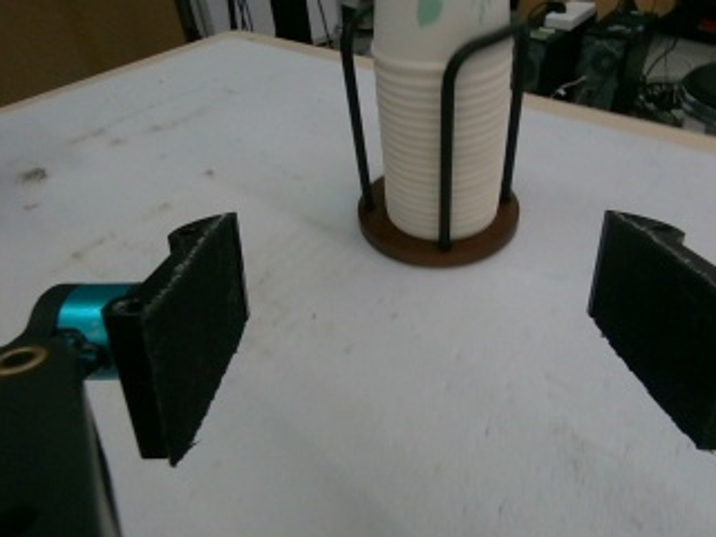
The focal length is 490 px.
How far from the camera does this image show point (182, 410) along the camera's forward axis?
0.271 ft

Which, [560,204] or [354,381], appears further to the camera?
[560,204]

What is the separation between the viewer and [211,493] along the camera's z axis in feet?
0.665

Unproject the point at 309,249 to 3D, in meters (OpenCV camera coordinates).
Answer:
(-0.031, -0.012, 0.316)

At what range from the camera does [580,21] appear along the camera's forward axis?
151.0 cm

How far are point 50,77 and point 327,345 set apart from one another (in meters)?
1.967

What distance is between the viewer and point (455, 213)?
0.280 metres

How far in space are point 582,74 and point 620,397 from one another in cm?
166.0

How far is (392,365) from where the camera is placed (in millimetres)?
242

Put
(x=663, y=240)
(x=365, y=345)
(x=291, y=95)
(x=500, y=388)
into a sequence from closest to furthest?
(x=663, y=240) → (x=500, y=388) → (x=365, y=345) → (x=291, y=95)

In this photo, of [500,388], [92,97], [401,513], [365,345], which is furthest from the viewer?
[92,97]

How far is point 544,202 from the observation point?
1.093ft

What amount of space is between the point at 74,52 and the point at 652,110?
2088 mm

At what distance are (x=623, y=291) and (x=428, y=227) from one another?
0.631 ft

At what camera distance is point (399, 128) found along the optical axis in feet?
0.845

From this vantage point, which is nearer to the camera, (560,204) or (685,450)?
(685,450)

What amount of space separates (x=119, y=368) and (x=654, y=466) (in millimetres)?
206

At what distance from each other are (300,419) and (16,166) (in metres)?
0.384

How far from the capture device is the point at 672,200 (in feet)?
1.055

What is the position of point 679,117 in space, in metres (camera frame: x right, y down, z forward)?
(1.150, -0.541, 1.679)

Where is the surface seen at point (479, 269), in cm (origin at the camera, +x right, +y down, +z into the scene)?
(7.3, 0.1, 28.8)

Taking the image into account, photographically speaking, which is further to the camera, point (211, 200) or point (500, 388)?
point (211, 200)

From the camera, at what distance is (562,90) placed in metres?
1.589
